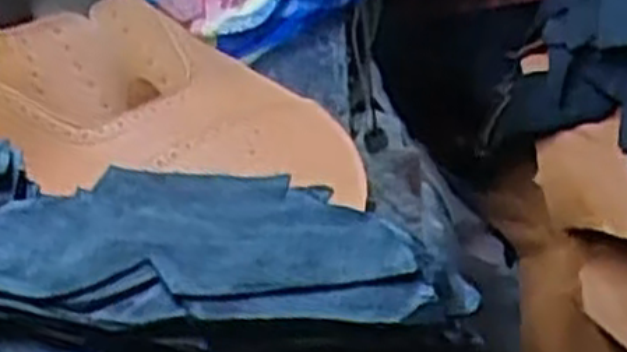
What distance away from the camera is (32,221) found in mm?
421

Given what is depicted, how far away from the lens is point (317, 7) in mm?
767

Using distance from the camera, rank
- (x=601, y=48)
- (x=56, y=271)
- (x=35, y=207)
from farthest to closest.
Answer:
(x=601, y=48), (x=35, y=207), (x=56, y=271)

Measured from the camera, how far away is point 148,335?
36.2 cm

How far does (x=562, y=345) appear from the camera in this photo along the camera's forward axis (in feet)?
3.427

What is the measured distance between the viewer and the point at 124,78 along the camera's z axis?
2.034ft

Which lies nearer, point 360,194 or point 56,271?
point 56,271

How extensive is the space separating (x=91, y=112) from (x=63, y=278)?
0.250 metres

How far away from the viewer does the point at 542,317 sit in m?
1.056

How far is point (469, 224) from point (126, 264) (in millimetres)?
1138

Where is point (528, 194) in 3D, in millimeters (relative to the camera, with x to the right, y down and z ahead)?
(226, 20, 1095)

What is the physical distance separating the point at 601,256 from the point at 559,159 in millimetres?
101

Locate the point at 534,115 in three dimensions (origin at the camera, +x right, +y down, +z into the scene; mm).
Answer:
(218, -60, 1028)

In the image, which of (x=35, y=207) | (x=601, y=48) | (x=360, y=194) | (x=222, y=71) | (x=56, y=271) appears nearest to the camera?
(x=56, y=271)

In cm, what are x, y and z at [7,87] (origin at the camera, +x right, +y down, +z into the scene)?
(-17.9, -5.2, 62.6)

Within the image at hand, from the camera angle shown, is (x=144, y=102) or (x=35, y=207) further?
(x=144, y=102)

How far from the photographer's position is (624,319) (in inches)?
38.72

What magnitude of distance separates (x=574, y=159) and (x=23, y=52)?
57.0 centimetres

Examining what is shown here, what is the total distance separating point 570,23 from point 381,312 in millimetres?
779

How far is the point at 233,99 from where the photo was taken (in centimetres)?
65.6

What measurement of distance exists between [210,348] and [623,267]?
710 millimetres

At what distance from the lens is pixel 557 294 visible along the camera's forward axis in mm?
1038

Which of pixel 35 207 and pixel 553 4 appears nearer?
pixel 35 207
